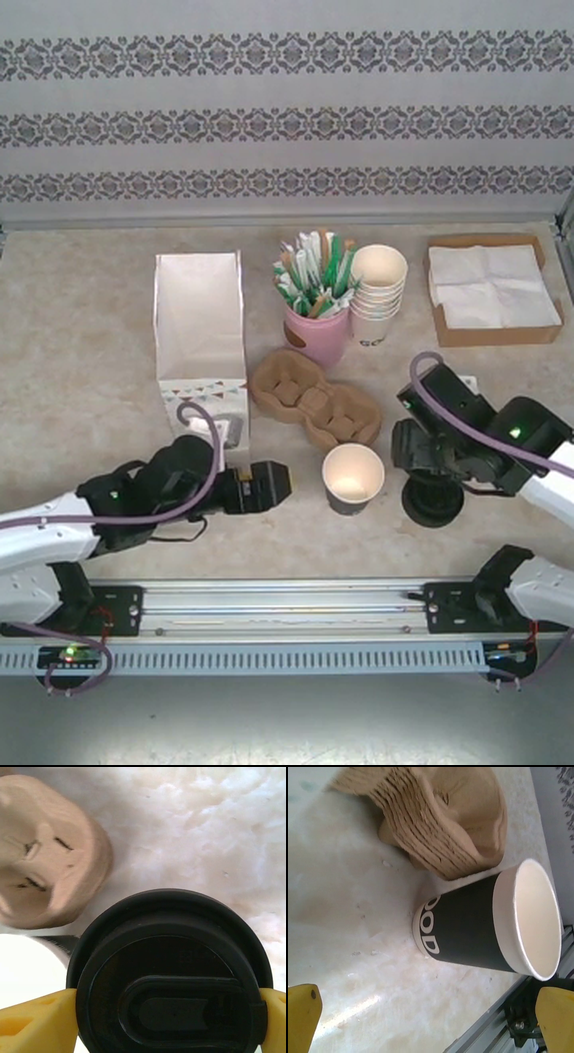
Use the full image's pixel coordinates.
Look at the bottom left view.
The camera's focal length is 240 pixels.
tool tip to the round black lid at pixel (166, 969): 0.018 m
